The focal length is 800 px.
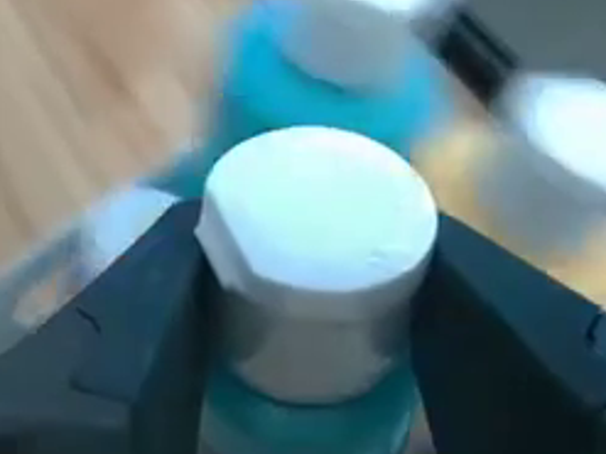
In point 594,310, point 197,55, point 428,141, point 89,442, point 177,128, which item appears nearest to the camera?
point 89,442

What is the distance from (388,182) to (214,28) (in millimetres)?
294

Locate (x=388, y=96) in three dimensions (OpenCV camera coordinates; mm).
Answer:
(17, -27, 164)

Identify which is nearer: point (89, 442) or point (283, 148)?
point (89, 442)

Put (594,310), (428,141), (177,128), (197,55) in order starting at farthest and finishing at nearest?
(197,55) > (177,128) > (428,141) > (594,310)

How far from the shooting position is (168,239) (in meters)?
0.092

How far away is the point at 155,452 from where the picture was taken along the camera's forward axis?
0.225 feet

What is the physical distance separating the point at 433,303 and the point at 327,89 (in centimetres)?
7.6

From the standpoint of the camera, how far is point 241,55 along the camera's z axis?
6.53 inches

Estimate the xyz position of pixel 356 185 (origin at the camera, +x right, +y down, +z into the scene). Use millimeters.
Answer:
(6, -5, 95)

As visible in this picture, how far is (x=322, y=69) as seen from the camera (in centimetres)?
15.8

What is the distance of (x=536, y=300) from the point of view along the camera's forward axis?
3.14 inches

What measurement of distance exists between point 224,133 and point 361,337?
9.2cm

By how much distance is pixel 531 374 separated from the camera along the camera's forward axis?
7.2cm

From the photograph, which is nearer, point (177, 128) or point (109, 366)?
point (109, 366)

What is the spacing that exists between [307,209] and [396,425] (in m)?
0.031

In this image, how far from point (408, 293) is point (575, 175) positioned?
5.5cm

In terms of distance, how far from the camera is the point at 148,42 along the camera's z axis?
355 mm

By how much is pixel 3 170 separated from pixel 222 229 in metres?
0.234

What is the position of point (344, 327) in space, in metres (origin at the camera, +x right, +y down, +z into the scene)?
(0.004, 0.011, 0.088)

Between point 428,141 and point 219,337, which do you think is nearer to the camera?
point 219,337

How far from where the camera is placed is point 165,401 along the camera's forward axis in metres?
0.071

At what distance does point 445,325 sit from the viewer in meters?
0.092
